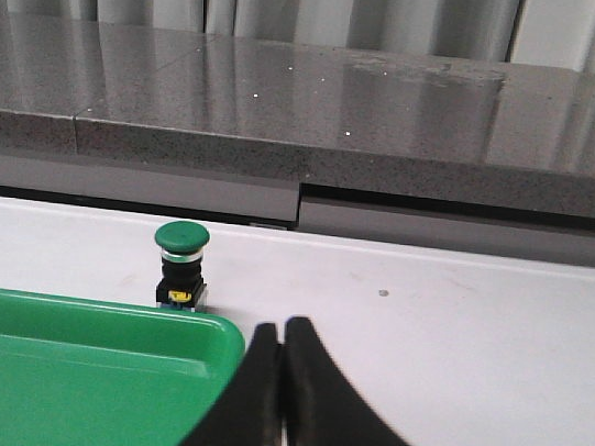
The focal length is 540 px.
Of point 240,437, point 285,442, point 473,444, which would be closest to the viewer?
point 240,437

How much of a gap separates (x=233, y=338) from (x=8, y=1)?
3.078 ft

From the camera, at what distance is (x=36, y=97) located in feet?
1.819

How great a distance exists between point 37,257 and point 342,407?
45.5cm

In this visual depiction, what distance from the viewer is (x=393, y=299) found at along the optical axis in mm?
465

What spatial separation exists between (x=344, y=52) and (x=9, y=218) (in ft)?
2.105

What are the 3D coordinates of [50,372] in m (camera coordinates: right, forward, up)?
(-0.160, 0.350, -0.097)

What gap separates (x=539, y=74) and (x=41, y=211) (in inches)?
31.91

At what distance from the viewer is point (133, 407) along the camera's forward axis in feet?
1.088

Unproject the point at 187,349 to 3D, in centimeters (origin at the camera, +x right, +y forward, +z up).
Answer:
(-7.6, 37.3, -8.7)

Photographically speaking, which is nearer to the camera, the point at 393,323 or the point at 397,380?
the point at 397,380

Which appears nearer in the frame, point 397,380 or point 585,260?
point 397,380

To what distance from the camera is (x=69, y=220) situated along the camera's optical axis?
0.530 m

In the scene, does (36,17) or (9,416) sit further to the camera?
(36,17)

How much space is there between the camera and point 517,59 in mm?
1002

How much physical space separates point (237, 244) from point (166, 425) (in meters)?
0.224

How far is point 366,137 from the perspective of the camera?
54.3 cm

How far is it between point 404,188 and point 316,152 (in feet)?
0.295

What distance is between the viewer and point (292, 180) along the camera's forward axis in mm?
523

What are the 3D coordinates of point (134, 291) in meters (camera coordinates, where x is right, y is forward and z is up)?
(-0.133, 0.440, -0.056)

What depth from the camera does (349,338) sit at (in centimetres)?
41.5

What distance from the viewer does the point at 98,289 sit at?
0.438m

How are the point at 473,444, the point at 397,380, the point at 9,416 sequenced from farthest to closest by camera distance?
the point at 397,380, the point at 473,444, the point at 9,416
